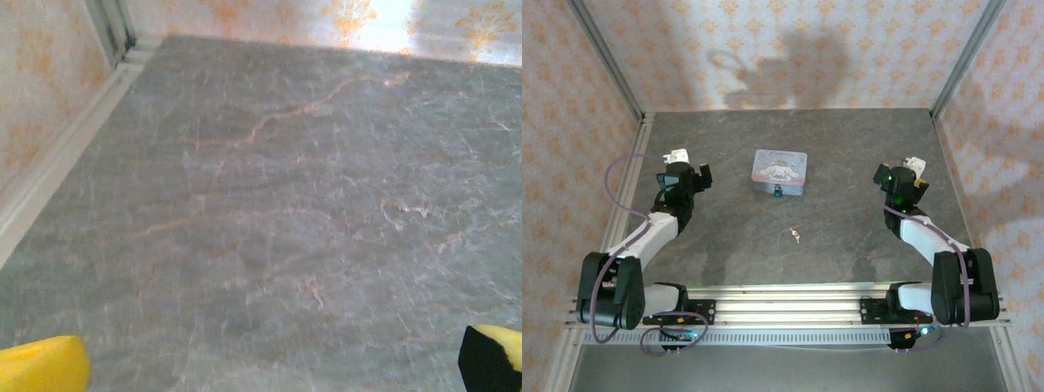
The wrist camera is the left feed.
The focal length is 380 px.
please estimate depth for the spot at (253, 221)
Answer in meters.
Roughly 0.292 m.
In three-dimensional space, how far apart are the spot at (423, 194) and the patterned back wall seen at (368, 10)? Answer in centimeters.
Roughly 22.7 cm.
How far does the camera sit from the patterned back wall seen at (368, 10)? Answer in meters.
Roughly 0.409 m.
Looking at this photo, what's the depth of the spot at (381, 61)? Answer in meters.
Roughly 0.419 m.
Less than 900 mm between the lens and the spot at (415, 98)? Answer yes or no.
Yes.
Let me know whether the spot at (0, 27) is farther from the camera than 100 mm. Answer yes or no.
Yes.
